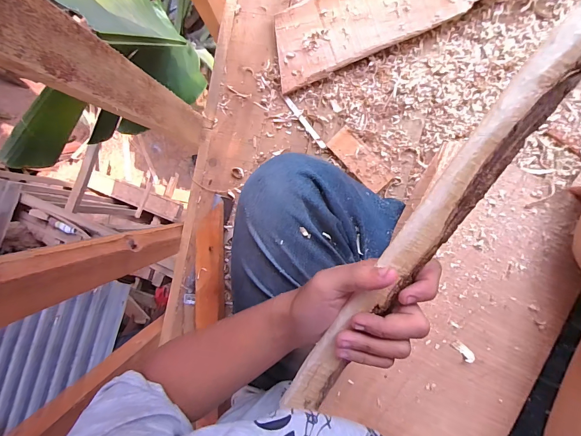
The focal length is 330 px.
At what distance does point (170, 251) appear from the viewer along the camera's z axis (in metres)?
0.56

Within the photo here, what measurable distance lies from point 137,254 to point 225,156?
236 millimetres

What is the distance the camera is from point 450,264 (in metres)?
0.36

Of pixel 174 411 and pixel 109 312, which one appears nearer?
pixel 174 411

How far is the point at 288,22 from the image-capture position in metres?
0.54

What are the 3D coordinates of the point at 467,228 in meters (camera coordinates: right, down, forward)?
(0.185, 0.011, 0.363)

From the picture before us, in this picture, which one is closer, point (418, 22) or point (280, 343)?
point (280, 343)

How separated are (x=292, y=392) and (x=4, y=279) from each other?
0.25 m

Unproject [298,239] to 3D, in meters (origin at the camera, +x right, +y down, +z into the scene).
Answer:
(0.007, 0.021, 0.327)

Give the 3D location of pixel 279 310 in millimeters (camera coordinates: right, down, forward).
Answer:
(-10, 79, 283)

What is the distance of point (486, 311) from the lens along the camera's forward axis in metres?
0.37

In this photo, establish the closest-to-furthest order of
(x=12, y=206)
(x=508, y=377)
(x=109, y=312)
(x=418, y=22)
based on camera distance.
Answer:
(x=508, y=377) < (x=418, y=22) < (x=109, y=312) < (x=12, y=206)

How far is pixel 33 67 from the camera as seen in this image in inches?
8.74

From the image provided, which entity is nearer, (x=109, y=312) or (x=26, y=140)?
(x=26, y=140)

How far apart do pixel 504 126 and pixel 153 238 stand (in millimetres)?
449

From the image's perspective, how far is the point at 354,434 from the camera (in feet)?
1.03

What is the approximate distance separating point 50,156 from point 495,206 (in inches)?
31.63

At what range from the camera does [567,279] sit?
37.6 cm

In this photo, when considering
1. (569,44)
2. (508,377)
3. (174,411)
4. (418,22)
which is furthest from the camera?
(418,22)

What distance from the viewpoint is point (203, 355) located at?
1.055 ft

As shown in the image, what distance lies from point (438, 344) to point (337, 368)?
15.1 centimetres

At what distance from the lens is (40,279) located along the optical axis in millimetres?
272

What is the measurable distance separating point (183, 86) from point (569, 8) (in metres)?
1.07
